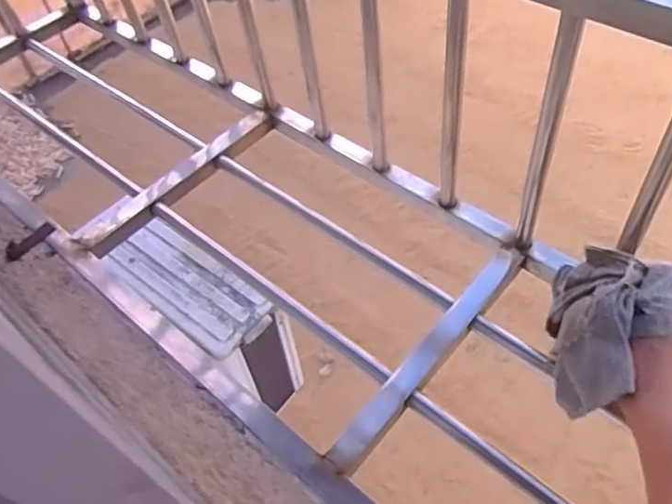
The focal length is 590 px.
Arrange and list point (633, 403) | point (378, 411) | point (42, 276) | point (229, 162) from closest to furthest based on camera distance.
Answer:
point (633, 403) < point (378, 411) < point (42, 276) < point (229, 162)

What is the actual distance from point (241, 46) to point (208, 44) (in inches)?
2.97

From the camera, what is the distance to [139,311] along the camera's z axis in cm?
62.7

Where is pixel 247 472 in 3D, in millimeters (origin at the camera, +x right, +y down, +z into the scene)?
(-76, 191, 514)

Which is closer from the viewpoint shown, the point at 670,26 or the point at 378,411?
the point at 670,26

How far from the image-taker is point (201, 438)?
0.541 m

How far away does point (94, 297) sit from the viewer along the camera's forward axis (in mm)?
625

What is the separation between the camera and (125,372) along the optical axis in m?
0.586

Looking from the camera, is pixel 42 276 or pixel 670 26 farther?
pixel 42 276

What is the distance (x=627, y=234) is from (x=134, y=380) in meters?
0.482

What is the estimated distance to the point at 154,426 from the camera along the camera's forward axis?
0.554 m

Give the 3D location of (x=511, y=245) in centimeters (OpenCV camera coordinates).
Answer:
(19.1, -0.8, 64.5)

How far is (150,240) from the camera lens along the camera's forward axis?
1.614 meters

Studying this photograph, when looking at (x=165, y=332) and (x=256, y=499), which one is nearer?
(x=256, y=499)

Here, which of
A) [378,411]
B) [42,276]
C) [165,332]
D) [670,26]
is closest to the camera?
[670,26]

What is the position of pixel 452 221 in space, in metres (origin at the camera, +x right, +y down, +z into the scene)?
(0.135, -0.035, 0.690)

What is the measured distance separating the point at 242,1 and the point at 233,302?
0.997 metres

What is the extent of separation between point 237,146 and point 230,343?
2.574 feet

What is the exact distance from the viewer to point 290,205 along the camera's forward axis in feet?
2.383

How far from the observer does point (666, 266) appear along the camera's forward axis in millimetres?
524

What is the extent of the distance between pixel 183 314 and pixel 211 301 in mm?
80

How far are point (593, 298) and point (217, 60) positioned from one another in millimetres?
604

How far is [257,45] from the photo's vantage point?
0.758 meters
